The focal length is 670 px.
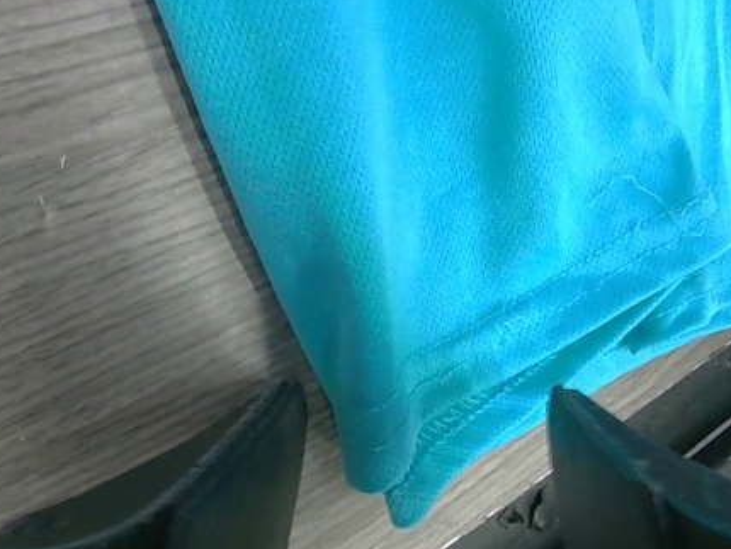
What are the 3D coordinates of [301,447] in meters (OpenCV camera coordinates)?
(-0.014, 0.038, 0.145)

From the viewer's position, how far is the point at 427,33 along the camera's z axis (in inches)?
5.98

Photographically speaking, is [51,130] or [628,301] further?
[628,301]

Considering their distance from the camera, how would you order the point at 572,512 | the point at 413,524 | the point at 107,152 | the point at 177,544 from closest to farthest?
the point at 177,544
the point at 572,512
the point at 107,152
the point at 413,524

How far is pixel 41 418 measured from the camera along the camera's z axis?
0.435 feet

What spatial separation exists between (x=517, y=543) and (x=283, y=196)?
0.147m

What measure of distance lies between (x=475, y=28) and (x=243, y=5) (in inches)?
2.06

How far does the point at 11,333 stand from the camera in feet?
0.426

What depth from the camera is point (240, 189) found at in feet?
0.454

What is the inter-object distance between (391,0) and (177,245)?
69 millimetres

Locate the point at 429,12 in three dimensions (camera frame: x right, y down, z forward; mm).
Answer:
(14, -58, 152)

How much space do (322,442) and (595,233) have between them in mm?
89

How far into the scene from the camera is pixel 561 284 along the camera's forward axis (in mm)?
174

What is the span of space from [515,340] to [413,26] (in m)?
0.079

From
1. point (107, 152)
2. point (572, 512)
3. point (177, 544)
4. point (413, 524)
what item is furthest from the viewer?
point (413, 524)

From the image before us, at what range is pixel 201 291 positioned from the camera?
145mm

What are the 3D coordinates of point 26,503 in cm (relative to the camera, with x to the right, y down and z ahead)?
(-6.5, 4.4, 13.2)

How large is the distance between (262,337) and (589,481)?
0.078 meters

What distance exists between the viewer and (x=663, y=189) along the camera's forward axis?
17.6cm

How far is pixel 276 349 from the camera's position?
15.3cm

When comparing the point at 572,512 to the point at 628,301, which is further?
the point at 628,301

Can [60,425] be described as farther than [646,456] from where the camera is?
Yes

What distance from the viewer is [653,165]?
6.89 inches
